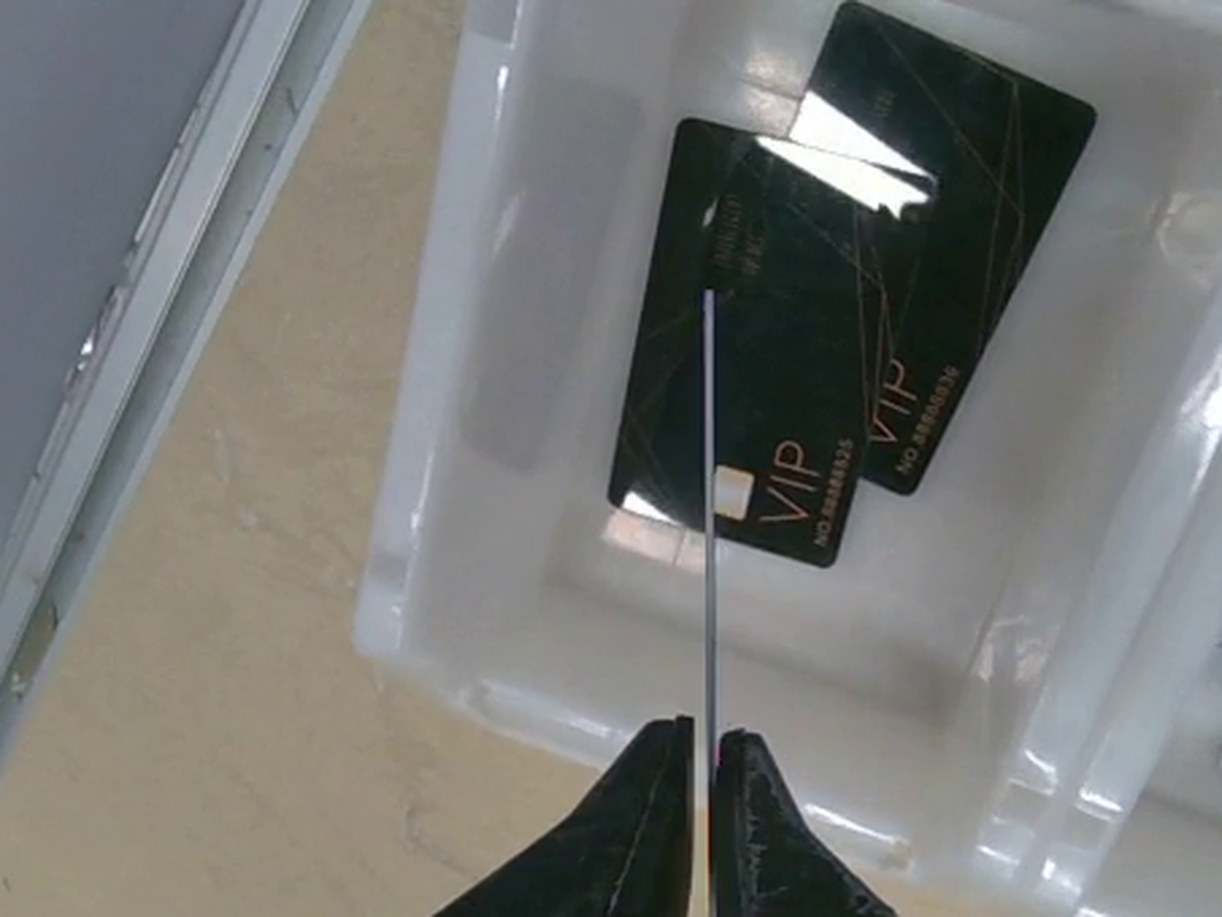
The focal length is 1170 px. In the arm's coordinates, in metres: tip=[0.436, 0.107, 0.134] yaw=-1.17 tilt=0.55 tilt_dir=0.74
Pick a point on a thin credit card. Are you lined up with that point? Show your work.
Thin credit card: pixel (793, 223)
Going straight down, the gripper lands at: (829, 511)
Error right in the picture ≈ -0.009 m
Error up in the picture ≈ 0.060 m
Picture right, in the arm's axes = (cos(yaw), sin(yaw)) = (cos(-1.17), sin(-1.17)) = (0.390, -0.921)
Picture up, in the arm's axes = (-sin(yaw), cos(yaw)) = (0.921, 0.390)
Move = error right × picture right + error up × picture up = -0.009 × (0.390, -0.921) + 0.060 × (0.921, 0.390) = (0.052, 0.032) m
Goal = tip + move = (0.436, 0.107) + (0.052, 0.032) = (0.488, 0.139) m
Distance to move = √(0.052² + 0.032²) = 0.061 m
Lined up (within 0.02 m)? 0.061 ≥ 0.02, so no
